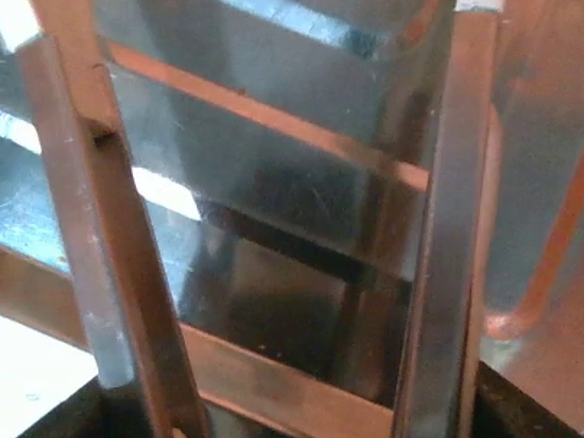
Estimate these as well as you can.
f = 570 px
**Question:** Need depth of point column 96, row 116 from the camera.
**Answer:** About 9.1 centimeters from the camera.

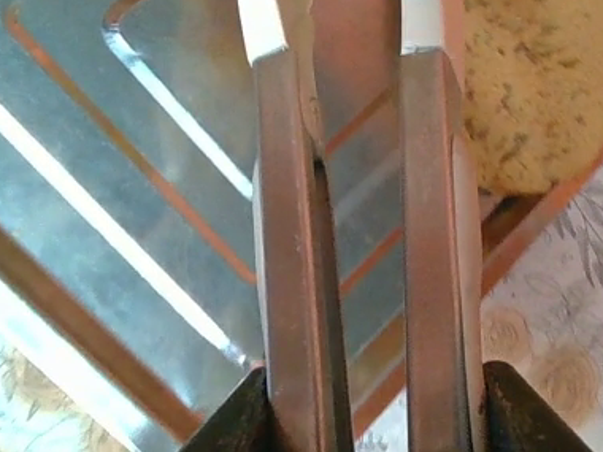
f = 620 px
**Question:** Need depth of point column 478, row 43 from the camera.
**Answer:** About 22.4 centimeters from the camera.

